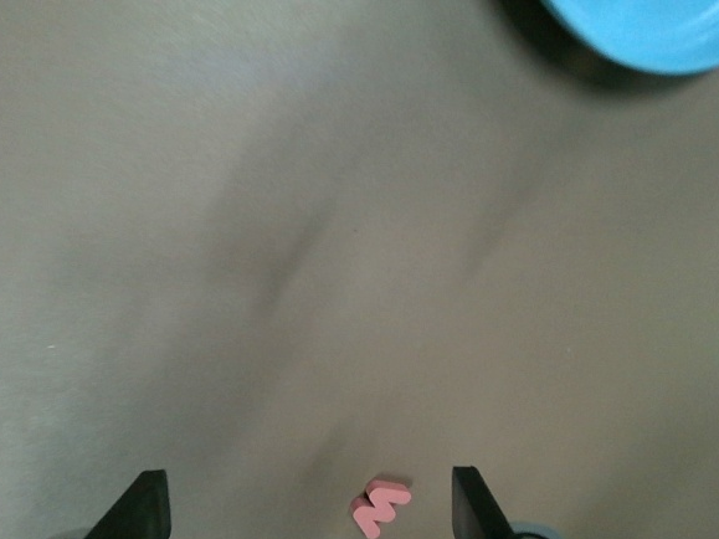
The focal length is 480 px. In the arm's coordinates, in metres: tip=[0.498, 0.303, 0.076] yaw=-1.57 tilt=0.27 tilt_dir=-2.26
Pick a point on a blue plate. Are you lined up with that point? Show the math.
Blue plate: at (653, 36)
Going straight down, the gripper lands at: (285, 374)
Gap right in the picture ≈ 0.182 m
Gap up in the picture ≈ 0.159 m
Picture right, in the arm's axes = (cos(yaw), sin(yaw)) = (cos(-1.57), sin(-1.57)) = (0.001, -1.000)
Picture up, in the arm's axes = (-sin(yaw), cos(yaw)) = (1.000, 0.001)
Move = gap right × picture right + gap up × picture up = 0.182 × (0.001, -1.000) + 0.159 × (1.000, 0.001) = (0.159, -0.182) m
Target = tip + move = (0.498, 0.303) + (0.159, -0.182) = (0.657, 0.121) m
Length of the move = √(0.159² + (-0.182)²) = 0.242 m
Lined up (within 0.02 m)? 0.242 ≥ 0.02, so no
